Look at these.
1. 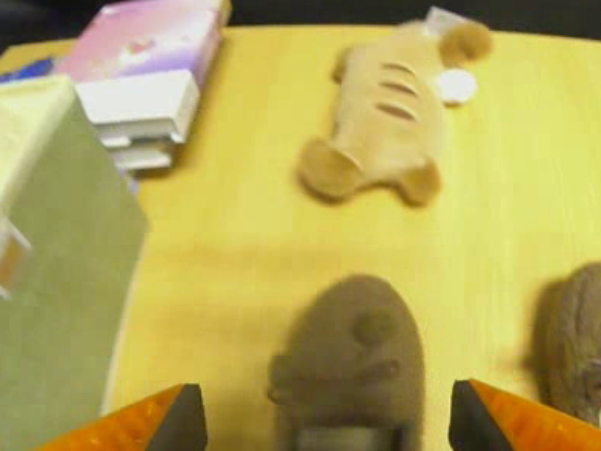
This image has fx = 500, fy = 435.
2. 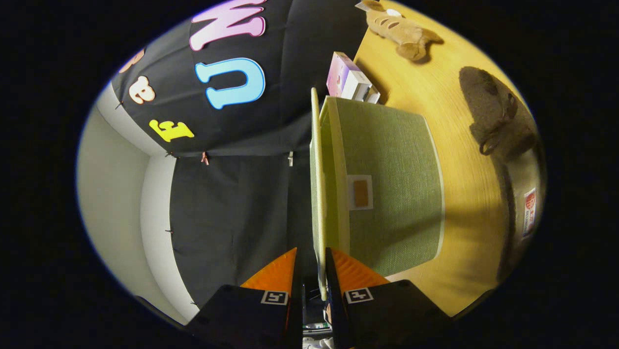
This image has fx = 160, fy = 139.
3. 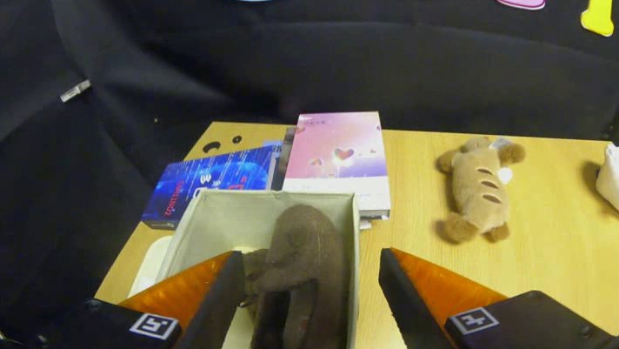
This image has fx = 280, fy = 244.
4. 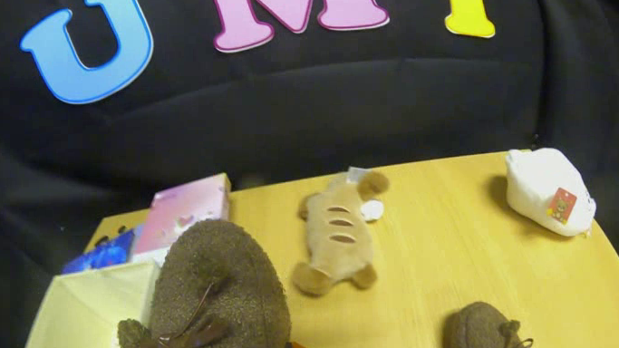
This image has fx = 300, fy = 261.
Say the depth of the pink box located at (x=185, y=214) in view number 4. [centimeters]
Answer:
Approx. 45.7 cm.
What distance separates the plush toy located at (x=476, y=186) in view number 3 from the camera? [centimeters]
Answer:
Approx. 41.0 cm.
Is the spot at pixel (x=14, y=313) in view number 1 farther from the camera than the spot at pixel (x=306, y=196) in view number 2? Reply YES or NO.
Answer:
NO.
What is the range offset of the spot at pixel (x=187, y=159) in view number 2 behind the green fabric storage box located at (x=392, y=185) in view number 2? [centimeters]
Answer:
Approx. 98.4 cm.
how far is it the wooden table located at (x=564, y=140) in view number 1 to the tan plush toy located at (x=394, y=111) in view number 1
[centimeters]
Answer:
Approx. 18.5 cm.
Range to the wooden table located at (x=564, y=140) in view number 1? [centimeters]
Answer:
Approx. 43.6 cm.
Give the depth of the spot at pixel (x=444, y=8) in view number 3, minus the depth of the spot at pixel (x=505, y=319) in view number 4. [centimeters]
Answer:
18.0 cm.
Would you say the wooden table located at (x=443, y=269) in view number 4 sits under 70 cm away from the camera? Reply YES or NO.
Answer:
YES.
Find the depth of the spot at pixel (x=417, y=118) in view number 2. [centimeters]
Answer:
Approx. 20.8 cm.
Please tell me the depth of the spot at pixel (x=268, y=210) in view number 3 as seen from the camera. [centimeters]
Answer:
Approx. 34.8 cm.
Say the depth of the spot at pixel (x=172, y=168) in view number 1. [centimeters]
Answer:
Approx. 47.5 cm.
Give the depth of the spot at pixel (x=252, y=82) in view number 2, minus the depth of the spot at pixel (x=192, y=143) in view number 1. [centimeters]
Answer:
7.8 cm.
